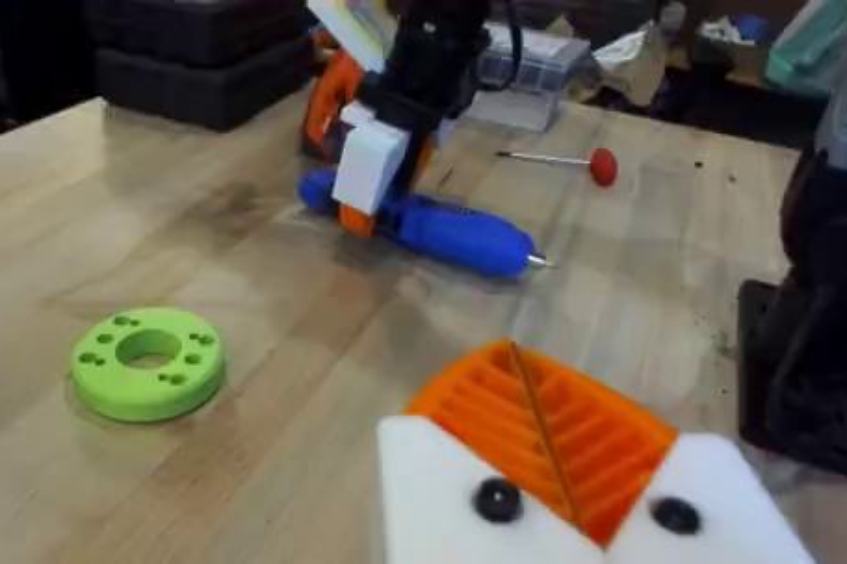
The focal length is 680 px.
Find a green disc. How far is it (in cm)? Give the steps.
Pixel: (149, 360)
Opposite edges: (71, 364), (223, 364)
Span in pixels = 223 - 71 = 152 px
Real span ≈ 8.7 cm
Distance from the camera = focal length * real span / span in pixels = 680 * 8.7 / 152 = 38.9 cm
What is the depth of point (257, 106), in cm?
77.2
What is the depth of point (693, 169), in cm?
75.1
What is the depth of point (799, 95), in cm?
129.9
